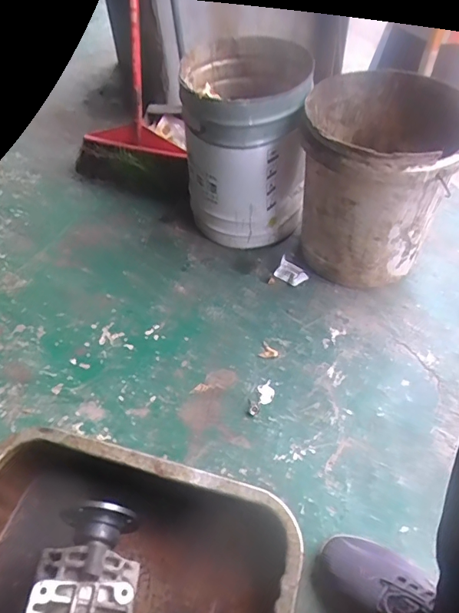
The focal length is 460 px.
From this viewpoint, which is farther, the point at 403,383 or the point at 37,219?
the point at 37,219

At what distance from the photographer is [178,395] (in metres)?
0.794

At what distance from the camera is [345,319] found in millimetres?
887

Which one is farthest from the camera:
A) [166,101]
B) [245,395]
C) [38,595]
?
[166,101]

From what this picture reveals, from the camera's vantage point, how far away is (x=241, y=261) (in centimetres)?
99.0

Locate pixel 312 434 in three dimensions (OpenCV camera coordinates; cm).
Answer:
(13.4, 20.8, 74.4)

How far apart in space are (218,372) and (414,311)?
1.299 ft

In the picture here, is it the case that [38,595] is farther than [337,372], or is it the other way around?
[337,372]

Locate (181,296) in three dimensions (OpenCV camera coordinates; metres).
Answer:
(-0.097, -0.021, 0.922)

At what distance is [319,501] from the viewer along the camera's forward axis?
67.7 centimetres

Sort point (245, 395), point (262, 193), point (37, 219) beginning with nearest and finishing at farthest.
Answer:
point (245, 395)
point (262, 193)
point (37, 219)

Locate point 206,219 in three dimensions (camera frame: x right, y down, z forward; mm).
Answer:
(-49, -187, 981)

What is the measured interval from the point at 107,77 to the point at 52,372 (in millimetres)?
1095

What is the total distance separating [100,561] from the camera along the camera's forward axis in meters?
0.506

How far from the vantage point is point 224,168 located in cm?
84.3

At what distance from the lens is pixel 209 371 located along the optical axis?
2.675 ft

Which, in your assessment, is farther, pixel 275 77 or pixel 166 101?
pixel 166 101

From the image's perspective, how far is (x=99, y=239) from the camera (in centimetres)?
103.6

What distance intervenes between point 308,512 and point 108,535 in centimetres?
28.6

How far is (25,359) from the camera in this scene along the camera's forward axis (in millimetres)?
837

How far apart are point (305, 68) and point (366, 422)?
2.068 feet

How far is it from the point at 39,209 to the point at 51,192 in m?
0.066

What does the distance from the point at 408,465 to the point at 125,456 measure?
42.8 centimetres
